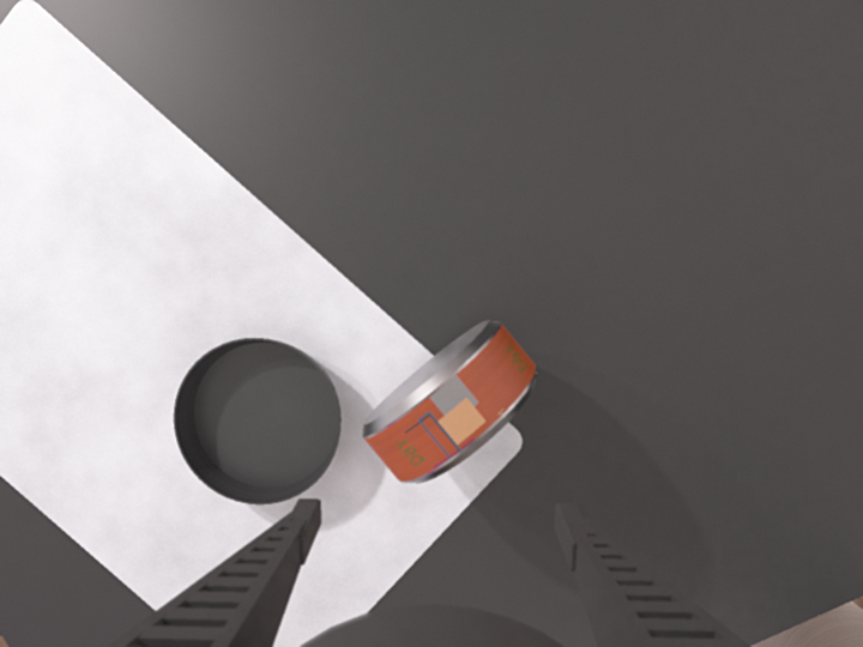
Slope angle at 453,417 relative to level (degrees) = 3
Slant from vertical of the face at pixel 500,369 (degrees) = 46
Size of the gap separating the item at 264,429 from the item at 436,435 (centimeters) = 2
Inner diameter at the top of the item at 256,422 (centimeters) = 9
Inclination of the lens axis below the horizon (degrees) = 85
